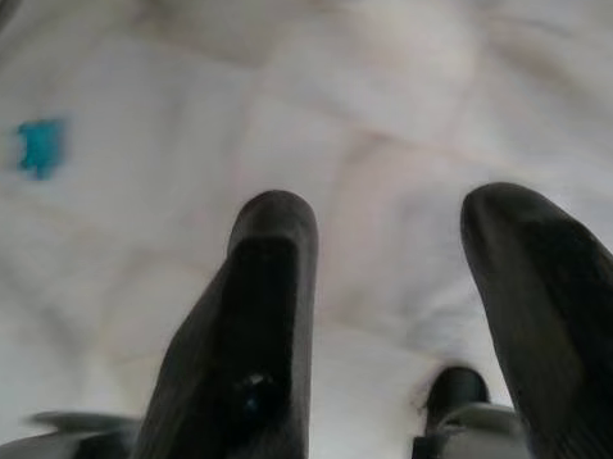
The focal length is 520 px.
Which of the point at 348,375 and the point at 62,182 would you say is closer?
the point at 348,375

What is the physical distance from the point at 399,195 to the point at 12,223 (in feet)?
1.888

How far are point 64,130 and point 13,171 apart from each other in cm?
10.0

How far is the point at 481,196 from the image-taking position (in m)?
0.098

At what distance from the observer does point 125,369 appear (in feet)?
2.356

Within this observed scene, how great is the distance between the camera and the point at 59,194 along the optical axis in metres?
0.779

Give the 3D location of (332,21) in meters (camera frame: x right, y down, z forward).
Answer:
(0.038, -0.303, 0.732)

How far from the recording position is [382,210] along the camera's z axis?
2.160 feet

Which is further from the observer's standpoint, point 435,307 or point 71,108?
point 71,108

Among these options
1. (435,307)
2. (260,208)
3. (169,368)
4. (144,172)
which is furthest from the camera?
(144,172)

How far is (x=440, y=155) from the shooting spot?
25.72 inches

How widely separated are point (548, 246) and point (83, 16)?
2.937 feet

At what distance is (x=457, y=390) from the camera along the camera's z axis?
57.6 centimetres

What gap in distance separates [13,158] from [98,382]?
1.200 ft

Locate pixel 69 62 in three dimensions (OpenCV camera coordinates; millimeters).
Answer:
(-370, -262, 801)

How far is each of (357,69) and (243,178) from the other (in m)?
0.221

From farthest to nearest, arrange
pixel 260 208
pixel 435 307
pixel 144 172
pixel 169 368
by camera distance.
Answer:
pixel 144 172, pixel 435 307, pixel 260 208, pixel 169 368

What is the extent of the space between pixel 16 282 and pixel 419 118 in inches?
24.69

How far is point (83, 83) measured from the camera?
0.793m

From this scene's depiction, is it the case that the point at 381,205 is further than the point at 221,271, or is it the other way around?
the point at 381,205

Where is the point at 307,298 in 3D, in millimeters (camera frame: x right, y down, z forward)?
(0, 10, 75)

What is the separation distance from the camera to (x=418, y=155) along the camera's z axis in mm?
660

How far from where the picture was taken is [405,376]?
62.4cm
